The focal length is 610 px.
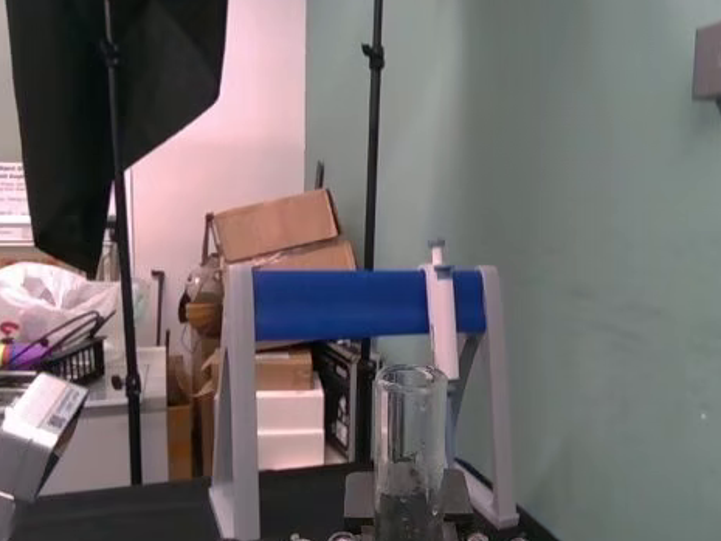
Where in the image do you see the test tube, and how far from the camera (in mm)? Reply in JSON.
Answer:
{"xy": [411, 490], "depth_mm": 150}

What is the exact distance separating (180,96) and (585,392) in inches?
36.35

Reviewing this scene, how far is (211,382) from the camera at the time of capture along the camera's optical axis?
5.863 ft

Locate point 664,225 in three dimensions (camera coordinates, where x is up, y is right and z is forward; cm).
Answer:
(6.2, 42.3, 84.0)

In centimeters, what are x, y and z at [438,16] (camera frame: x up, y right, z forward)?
(61.9, 18.9, 148.4)

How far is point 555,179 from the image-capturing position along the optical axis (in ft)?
3.503

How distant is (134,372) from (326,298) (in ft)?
2.126

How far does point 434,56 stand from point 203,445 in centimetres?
142.8

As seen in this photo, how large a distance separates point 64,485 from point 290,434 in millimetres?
698

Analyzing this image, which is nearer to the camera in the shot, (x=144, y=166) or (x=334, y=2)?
(x=334, y=2)

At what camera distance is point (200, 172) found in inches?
102.84

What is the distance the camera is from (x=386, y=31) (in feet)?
5.892

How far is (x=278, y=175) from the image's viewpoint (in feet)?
8.910

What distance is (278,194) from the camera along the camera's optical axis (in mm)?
2723

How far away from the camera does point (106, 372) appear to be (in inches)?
51.56

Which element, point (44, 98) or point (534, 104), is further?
point (534, 104)

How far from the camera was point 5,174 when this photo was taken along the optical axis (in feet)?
8.261

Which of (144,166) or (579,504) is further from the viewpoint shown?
(144,166)
